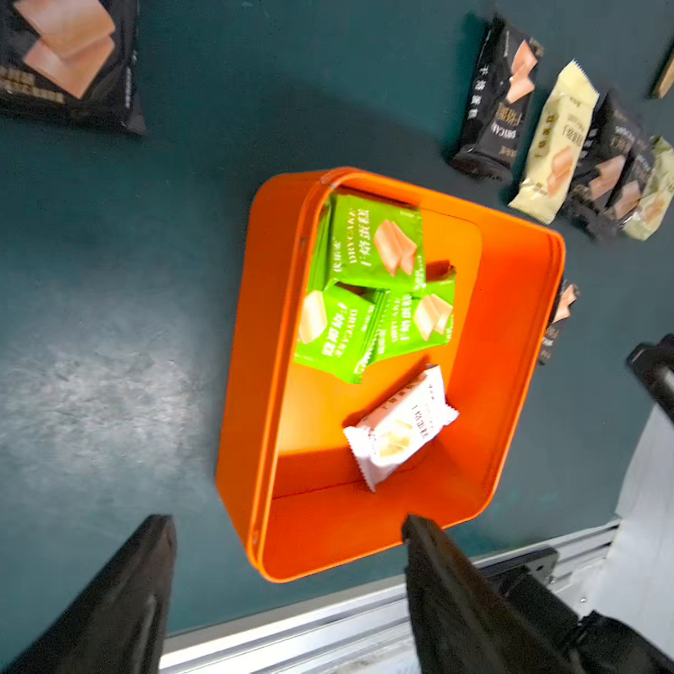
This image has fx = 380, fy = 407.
As the camera sees it, on which side, right or left, is the white packet @ (405, 422) free to be touched without a sideways swipe also catching the black cookie packet @ (65, 43)?
=> right
Which way would a fan aimed from the white packet @ (405, 422) at the black cookie packet @ (65, 43) push the air, left or right as seen by the camera?
=> left
